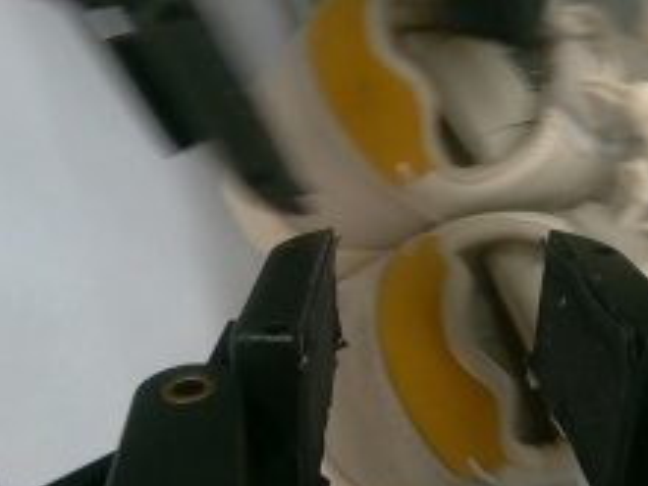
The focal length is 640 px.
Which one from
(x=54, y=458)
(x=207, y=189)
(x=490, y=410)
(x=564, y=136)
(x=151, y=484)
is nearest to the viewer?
(x=151, y=484)

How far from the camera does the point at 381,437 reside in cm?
12.1

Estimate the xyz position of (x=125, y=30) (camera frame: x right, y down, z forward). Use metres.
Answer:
(-0.026, -0.028, 0.088)

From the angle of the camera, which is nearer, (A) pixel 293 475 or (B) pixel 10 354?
(A) pixel 293 475

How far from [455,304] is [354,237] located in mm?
35

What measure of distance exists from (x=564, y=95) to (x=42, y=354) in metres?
0.145

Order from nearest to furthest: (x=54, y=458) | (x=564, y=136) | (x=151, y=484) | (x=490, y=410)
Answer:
1. (x=151, y=484)
2. (x=490, y=410)
3. (x=564, y=136)
4. (x=54, y=458)

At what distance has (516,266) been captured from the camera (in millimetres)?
127

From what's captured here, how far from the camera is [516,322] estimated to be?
4.88 inches

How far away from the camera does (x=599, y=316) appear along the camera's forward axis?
7.6 cm

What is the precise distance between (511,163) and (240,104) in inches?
2.66

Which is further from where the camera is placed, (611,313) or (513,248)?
(513,248)

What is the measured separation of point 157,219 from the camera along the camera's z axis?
0.191 m

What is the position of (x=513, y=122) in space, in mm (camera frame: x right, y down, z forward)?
(44, -28, 144)

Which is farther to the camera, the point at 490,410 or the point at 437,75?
the point at 437,75

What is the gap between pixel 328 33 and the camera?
12.9 cm

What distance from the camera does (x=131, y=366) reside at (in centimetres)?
17.6

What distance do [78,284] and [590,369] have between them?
0.143 meters

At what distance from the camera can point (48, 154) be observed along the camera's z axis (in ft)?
0.626

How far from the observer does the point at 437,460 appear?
0.114 meters

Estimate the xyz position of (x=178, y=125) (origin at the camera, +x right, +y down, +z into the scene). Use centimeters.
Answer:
(-2.2, -1.8, 10.1)

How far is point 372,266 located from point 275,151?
0.036 m
